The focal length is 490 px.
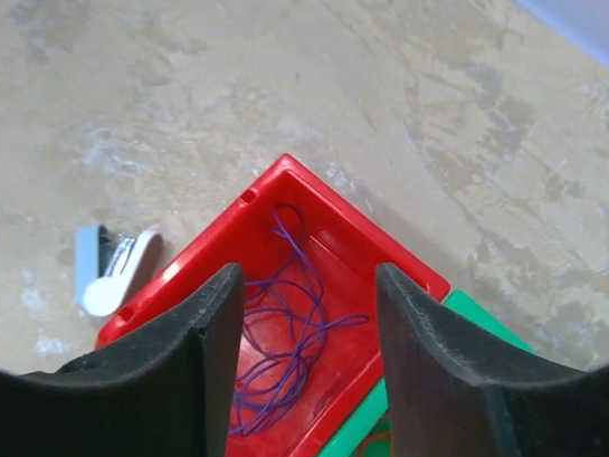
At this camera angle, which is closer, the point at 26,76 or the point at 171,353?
the point at 171,353

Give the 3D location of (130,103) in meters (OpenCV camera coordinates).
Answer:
(-0.140, -0.101, 0.390)

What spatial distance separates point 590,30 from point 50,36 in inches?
17.83

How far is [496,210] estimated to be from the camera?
1.138 feet

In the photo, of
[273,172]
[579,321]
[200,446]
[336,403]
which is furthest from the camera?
[579,321]

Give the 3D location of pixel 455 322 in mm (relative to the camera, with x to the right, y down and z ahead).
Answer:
(30, 19, 95)

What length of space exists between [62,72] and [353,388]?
1.145 feet

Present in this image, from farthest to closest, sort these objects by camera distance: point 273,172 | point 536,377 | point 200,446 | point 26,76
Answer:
point 26,76
point 273,172
point 200,446
point 536,377

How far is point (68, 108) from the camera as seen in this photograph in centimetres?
39.0

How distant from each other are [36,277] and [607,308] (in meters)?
0.394

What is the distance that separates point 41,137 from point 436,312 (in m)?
0.376

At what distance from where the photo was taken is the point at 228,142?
0.374 m

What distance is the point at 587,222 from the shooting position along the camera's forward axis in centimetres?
34.1

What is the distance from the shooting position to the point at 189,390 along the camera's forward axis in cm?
8.4

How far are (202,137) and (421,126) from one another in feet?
0.556

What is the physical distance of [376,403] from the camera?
233 mm

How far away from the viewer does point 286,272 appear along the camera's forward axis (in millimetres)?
335

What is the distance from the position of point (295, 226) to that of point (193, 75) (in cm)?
17.1

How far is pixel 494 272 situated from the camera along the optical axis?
1.089 feet

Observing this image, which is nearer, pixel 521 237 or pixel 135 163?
pixel 521 237

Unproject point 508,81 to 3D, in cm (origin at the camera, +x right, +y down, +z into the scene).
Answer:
(16.4, -11.9, 38.4)

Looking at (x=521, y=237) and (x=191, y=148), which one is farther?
(x=191, y=148)

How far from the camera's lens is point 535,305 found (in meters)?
0.323
